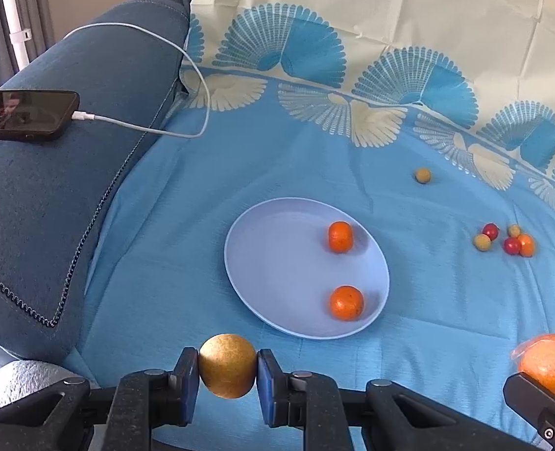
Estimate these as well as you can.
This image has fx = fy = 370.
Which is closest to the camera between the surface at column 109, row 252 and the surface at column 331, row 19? the surface at column 109, row 252
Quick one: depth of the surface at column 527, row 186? 68.9 centimetres
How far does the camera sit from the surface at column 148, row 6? 58.6 centimetres
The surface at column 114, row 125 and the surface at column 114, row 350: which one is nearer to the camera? the surface at column 114, row 350
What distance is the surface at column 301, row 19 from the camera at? 63.3 centimetres
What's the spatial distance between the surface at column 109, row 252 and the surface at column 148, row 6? 50.1 centimetres
